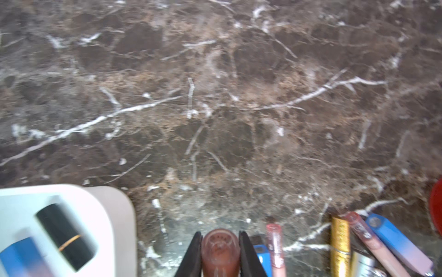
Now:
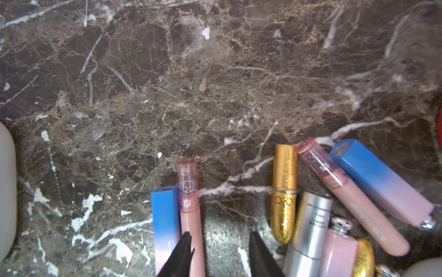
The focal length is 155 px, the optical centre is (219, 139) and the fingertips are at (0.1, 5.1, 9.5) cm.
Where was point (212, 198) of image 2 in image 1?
[287, 253]
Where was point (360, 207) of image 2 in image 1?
[390, 263]
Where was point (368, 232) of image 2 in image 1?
out of view
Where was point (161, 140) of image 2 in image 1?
[250, 209]
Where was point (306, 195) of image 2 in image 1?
[356, 254]
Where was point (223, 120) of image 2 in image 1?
[294, 195]
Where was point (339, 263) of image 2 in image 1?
out of view
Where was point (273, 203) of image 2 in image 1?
[333, 259]
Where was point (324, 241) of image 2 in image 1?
out of view
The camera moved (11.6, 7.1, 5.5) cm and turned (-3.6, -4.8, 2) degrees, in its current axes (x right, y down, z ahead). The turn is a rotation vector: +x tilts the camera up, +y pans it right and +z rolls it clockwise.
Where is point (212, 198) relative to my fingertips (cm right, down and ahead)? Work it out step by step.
Same point in image 1: (287, 253)
Lens distortion: small
Without the rotation = (287, 253) rotated by (3.6, 4.8, -2) degrees = (304, 240)
Shift in x = 304 - 212 = 92 px
Pixels from centre = 304 - 219 = 85 px
Depth = (focal length * move right - pixels from centre * move ahead) / shift = (155 * 11.6 - 85 * 5.5) / 92 = (1798 - 467.5) / 92 = 1330.5 / 92 = 14.5 cm
Right of the camera ~ -0.7 cm
Down from the camera ~ 5.2 cm
Offset = (right, down, depth) - fingertips = (-0.7, 5.2, 14.5) - (0.1, 5.1, 9.5) = (-0.8, 0.1, 5.0) cm
Is that point where the fingertips would close? no
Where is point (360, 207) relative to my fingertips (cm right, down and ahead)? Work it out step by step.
Same point in image 1: (390, 263)
Lens distortion: small
Without the rotation = (390, 263) rotated by (3.6, 4.8, -2) degrees = (417, 253)
Shift in x = 417 - 360 = 57 px
Pixels from centre = 417 - 219 = 198 px
Depth = (focal length * move right - pixels from centre * move ahead) / shift = (155 * 11.6 - 198 * 5.5) / 57 = (1798 - 1089) / 57 = 709 / 57 = 12.4 cm
Right of the camera ~ 11.3 cm
Down from the camera ~ 5.1 cm
Offset = (right, down, depth) - fingertips = (11.3, 5.1, 12.4) - (0.1, 5.1, 9.5) = (11.2, 0.0, 2.9) cm
Is that point where the fingertips would close? no
